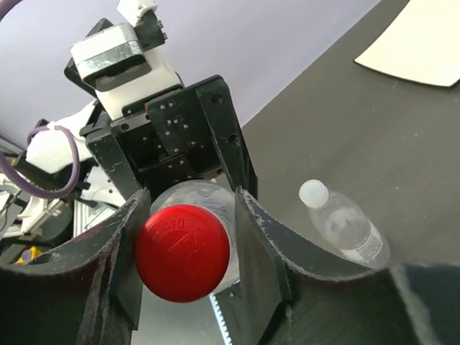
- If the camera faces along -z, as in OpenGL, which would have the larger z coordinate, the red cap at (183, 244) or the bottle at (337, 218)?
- The red cap.
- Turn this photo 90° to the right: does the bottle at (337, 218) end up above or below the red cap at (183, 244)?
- Below.
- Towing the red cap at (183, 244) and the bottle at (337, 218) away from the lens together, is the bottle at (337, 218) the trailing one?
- No.
